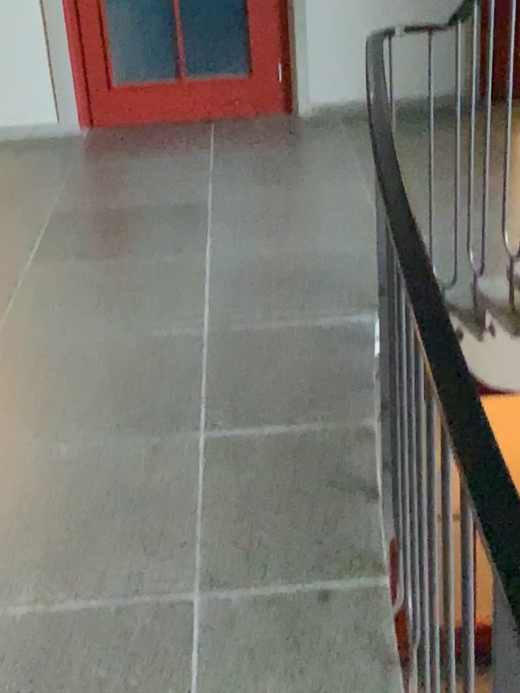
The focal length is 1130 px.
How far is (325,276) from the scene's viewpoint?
407 cm

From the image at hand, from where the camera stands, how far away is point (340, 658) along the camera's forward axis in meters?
2.25

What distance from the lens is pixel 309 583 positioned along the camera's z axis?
96.7 inches

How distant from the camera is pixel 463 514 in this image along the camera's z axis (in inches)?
52.0

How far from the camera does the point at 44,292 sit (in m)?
4.09

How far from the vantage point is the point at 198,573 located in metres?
2.53

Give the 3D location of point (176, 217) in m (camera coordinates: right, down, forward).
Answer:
(-0.35, -0.54, 4.74)

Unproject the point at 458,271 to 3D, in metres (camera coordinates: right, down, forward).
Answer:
(0.60, -0.23, 3.42)

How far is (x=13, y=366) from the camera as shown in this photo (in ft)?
11.7

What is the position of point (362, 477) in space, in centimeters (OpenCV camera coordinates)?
(26, 33, 284)

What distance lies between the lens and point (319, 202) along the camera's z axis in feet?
15.8

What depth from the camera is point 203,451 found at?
9.92 ft
